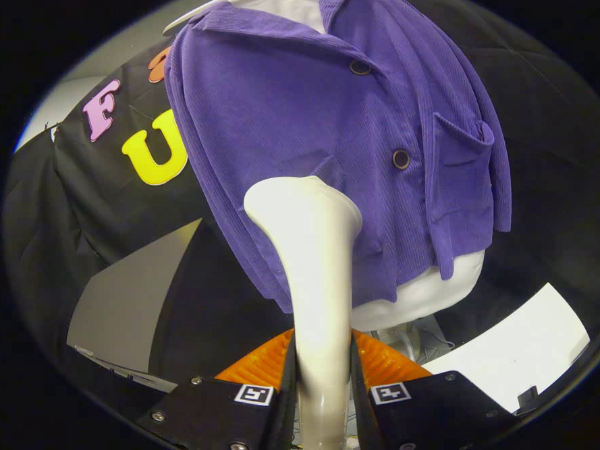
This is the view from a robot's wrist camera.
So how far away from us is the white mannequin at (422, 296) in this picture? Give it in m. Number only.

0.279

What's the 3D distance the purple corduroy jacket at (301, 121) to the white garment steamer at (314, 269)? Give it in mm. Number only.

176

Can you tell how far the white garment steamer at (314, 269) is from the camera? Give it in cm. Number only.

11.6

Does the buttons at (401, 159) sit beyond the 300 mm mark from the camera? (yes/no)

no

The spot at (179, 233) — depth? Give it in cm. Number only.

36.4

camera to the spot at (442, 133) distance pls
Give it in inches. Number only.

7.0

